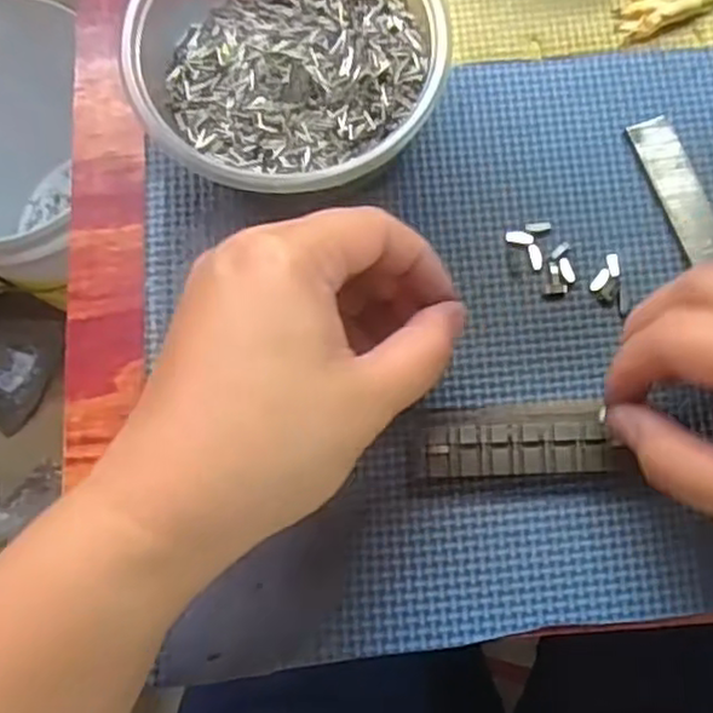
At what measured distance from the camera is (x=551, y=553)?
271 millimetres

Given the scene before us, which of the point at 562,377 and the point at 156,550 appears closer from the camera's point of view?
the point at 156,550

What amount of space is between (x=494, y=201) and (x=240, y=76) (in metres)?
0.108

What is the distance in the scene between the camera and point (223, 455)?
19.7 centimetres

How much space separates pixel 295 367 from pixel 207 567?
0.192 ft

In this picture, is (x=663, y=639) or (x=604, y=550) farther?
(x=663, y=639)

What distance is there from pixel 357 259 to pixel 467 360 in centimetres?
8.0

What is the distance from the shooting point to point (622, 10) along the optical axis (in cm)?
33.5

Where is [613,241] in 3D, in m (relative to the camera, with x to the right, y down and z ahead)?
(0.103, -0.046, 0.305)

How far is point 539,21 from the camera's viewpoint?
1.117 ft

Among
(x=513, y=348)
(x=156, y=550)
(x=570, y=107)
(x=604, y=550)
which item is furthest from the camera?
(x=570, y=107)

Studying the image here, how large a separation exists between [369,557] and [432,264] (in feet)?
0.349

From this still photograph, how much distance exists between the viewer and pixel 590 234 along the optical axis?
0.308 meters

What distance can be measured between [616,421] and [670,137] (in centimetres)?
13.4

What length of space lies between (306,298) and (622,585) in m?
0.155

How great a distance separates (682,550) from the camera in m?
0.264

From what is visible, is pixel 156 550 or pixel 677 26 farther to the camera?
pixel 677 26

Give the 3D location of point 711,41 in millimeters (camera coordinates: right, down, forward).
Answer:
(153, -135, 330)

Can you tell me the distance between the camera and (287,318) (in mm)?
208

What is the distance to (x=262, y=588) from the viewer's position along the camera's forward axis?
280 mm

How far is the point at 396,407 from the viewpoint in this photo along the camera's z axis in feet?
0.762

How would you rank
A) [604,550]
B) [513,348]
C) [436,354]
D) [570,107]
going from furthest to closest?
[570,107], [513,348], [604,550], [436,354]

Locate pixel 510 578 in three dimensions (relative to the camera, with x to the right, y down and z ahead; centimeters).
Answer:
(5.6, 8.0, 26.9)
